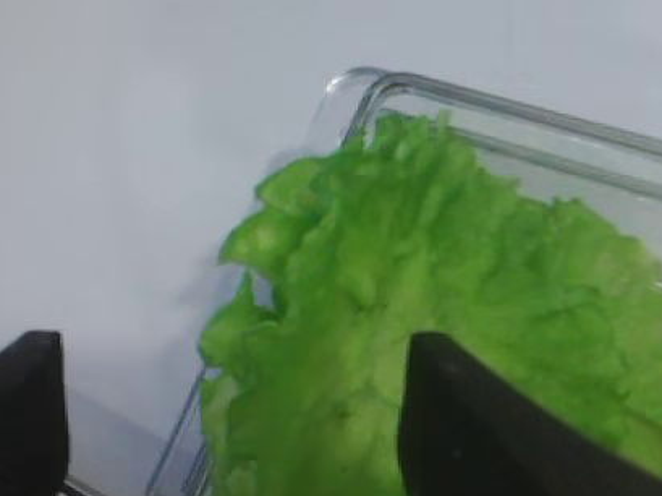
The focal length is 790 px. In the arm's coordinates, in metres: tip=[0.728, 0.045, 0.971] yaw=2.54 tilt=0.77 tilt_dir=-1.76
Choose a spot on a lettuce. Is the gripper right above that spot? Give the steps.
Lettuce: at (381, 240)
Spot straight below the gripper: (312, 414)
Gap right in the image: about 0.016 m
Gap up in the image: about 0.037 m
Image right, in the arm's axes = (cos(yaw), sin(yaw)) = (cos(2.54), sin(2.54)) = (-0.824, 0.566)
Image up, in the arm's axes = (-sin(yaw), cos(yaw)) = (-0.566, -0.824)
Move = gap right * image right + gap up * image up = 0.016 * (-0.824, 0.566) + 0.037 * (-0.566, -0.824) = (-0.034, -0.021) m
Goal = tip + move = (0.728, 0.045) + (-0.034, -0.021) = (0.694, 0.024) m
Distance to move = sqrt((-0.034)^2 + (-0.021)^2) = 0.040 m
Lined up (within 0.02 m)? 0.040 >= 0.02, so no
